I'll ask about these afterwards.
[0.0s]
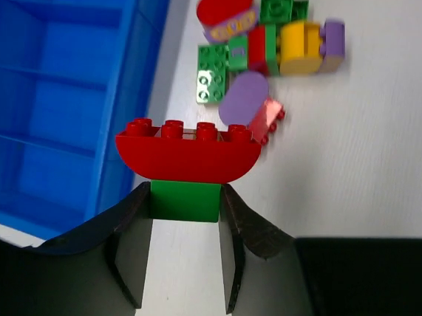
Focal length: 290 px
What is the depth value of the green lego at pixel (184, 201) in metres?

0.132

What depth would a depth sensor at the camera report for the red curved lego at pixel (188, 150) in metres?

0.126

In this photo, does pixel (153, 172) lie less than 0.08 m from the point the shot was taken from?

no

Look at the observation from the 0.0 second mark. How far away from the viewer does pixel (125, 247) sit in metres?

0.089

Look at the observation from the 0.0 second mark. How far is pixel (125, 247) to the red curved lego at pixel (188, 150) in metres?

0.051

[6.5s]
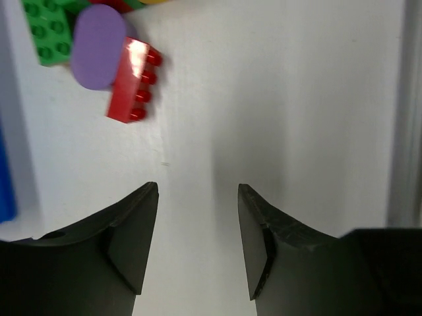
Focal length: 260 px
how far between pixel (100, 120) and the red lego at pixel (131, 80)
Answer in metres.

0.062

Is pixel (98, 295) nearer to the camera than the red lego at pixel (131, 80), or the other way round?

pixel (98, 295)

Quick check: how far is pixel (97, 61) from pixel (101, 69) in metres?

0.007

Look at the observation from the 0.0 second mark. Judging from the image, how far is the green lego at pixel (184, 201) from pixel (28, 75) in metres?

0.370

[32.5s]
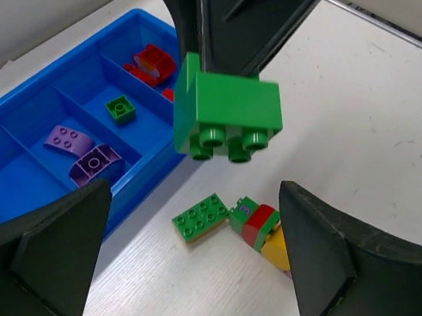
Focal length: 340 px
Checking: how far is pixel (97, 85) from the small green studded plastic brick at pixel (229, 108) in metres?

0.443

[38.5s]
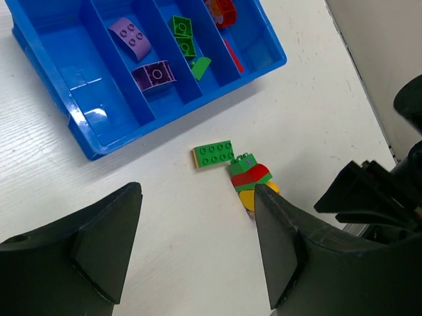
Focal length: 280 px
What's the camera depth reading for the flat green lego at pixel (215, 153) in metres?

0.432

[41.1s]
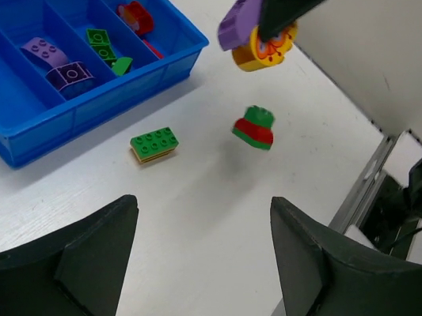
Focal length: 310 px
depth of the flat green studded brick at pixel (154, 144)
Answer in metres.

0.445

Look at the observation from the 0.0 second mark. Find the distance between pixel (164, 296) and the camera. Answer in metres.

0.355

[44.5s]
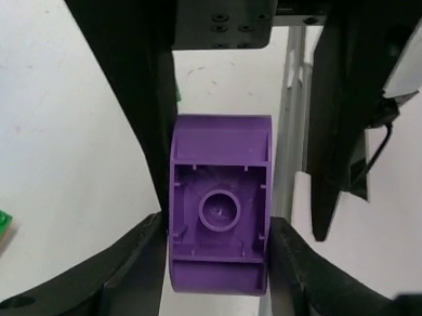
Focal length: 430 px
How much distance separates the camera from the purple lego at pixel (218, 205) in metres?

0.141

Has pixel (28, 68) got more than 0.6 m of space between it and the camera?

no

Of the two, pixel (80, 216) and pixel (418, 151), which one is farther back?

pixel (418, 151)

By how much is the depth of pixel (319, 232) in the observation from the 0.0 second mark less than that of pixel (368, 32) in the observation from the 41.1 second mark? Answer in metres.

0.446

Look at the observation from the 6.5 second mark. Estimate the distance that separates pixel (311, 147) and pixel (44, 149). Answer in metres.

0.253

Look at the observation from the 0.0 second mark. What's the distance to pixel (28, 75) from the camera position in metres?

0.382

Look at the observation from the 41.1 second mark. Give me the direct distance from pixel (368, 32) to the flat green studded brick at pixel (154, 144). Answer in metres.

0.636

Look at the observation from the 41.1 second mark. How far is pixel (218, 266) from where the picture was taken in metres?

0.425

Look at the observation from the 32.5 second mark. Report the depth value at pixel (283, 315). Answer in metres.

0.384

